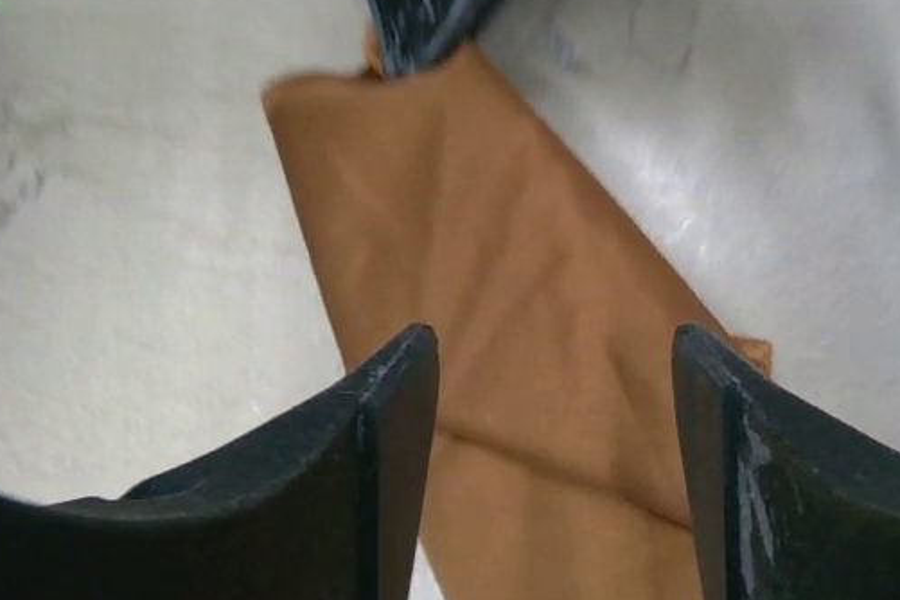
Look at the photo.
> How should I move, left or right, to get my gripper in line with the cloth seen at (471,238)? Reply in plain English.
Pretty sure it's left.
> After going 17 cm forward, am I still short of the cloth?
No.
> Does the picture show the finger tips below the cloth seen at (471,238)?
Yes.
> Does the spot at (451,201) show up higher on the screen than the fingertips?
Yes.
